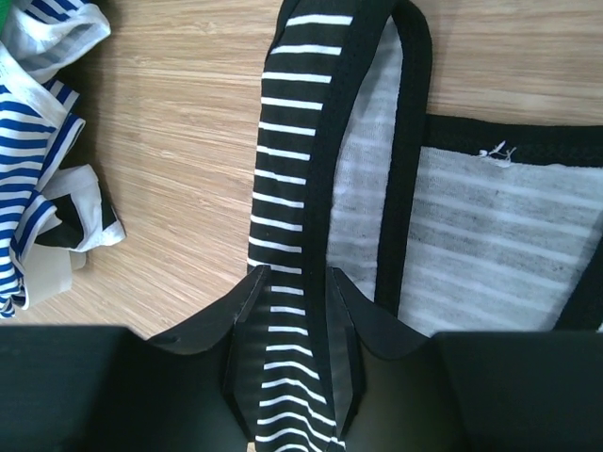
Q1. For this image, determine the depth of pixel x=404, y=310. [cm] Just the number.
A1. 14.8

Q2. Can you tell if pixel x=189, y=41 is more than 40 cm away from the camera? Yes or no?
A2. no

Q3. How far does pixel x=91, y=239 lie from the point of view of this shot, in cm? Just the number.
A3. 24.7

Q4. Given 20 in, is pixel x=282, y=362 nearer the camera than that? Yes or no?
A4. yes

